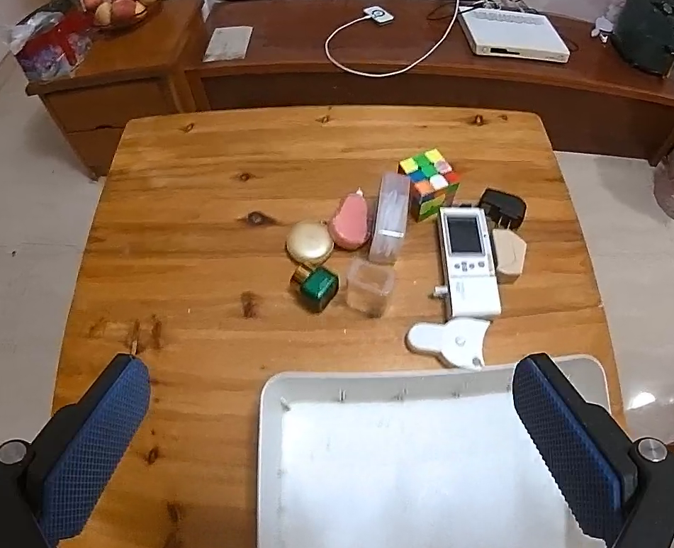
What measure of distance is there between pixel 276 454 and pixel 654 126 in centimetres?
159.1

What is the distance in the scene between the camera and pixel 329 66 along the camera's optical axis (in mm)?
1063

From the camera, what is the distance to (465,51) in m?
1.083

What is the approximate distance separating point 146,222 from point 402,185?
0.314 m

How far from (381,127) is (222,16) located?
3.197 feet

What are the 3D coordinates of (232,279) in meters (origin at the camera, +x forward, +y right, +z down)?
(0.473, -0.116, 0.007)

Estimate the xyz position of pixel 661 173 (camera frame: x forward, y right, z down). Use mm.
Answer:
(1252, 1206, -338)

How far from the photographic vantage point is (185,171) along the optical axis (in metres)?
0.541

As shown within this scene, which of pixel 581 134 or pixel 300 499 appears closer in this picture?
pixel 300 499

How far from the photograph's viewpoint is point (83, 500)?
0.240 feet

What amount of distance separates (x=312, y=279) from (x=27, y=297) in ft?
3.944

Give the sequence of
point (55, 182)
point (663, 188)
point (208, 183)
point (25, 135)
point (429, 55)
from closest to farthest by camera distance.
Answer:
point (208, 183), point (429, 55), point (663, 188), point (55, 182), point (25, 135)

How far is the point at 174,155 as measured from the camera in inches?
21.83

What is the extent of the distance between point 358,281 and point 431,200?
13.0cm

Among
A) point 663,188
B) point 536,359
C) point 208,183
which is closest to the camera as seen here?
point 536,359

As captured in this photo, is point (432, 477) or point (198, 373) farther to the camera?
point (198, 373)

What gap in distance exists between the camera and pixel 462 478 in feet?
1.237

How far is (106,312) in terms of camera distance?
0.454m

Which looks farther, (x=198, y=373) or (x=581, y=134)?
(x=581, y=134)

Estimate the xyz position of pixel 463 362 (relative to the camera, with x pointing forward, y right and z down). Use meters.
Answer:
(0.414, 0.125, 0.089)

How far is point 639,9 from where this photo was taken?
946mm

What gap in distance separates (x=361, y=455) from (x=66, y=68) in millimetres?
1161

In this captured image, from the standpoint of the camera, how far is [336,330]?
448 millimetres
